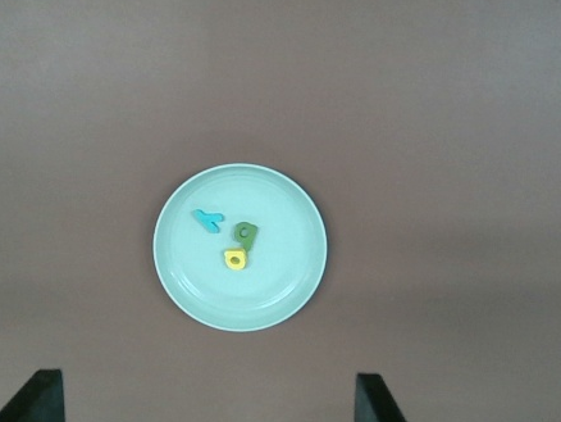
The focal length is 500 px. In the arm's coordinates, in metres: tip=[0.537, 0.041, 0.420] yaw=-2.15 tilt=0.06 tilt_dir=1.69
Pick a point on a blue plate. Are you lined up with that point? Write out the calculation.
Blue plate: pixel (233, 287)
Where the gripper would land: (250, 199)
Offset right in the image ≈ -0.021 m
Offset up in the image ≈ -0.107 m
Image right, in the arm's axes = (cos(yaw), sin(yaw)) = (cos(-2.15), sin(-2.15)) = (-0.547, -0.837)
Image up, in the arm's axes = (-sin(yaw), cos(yaw)) = (0.837, -0.547)
Move = offset right · image right + offset up · image up = -0.021 · (-0.547, -0.837) + (-0.107) · (0.837, -0.547) = (-0.078, 0.076) m
Target = tip + move = (0.537, 0.041) + (-0.078, 0.076) = (0.459, 0.117) m
Distance to move = √((-0.078)² + 0.076²) = 0.109 m
Lined up (within 0.02 m)? 0.109 ≥ 0.02, so no
